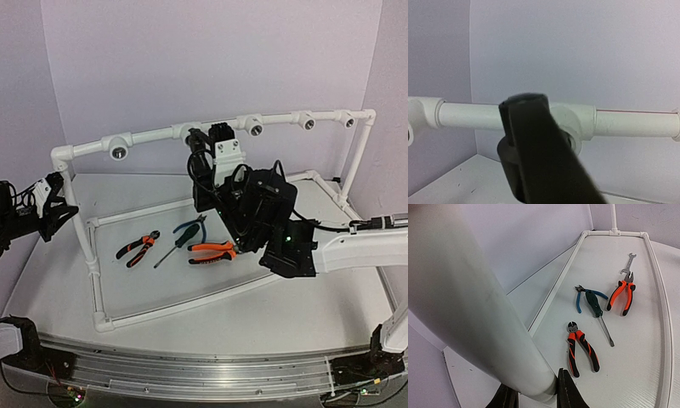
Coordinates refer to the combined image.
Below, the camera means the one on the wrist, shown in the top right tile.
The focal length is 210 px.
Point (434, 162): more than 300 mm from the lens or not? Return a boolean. true
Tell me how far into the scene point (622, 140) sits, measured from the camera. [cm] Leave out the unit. 58.1
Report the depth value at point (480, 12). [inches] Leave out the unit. 27.3
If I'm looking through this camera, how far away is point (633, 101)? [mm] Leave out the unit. 544
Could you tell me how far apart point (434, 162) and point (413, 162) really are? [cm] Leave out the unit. 9.2
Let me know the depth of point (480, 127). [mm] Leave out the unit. 191
